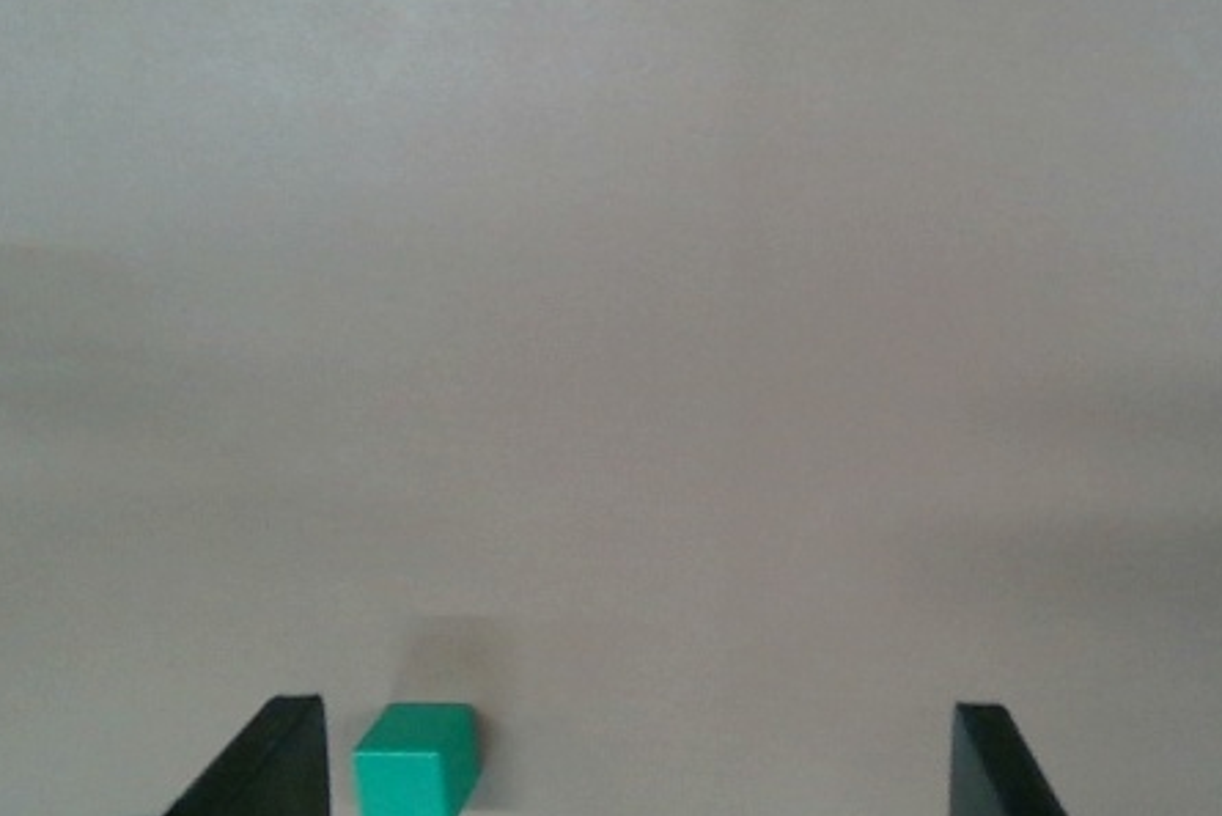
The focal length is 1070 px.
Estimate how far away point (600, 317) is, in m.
0.548
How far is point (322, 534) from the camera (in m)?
0.585
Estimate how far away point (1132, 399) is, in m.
0.531
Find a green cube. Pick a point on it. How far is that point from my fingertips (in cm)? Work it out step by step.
Where the fingertips would meet: at (651, 729), depth ≈ 16.4 cm
Green cube: at (418, 762), depth ≈ 56.0 cm
Ahead = object depth - fingertip depth = 56.0 - 16.4 = 39.6 cm
Right of the fingertips ≈ -14.9 cm
Down from the fingertips ≈ 16.3 cm
Distance = sqrt(ahead^2 + right^2 + down^2) = sqrt(39.6^2 + (-14.9)^2 + 16.3^2) = 45.3 cm
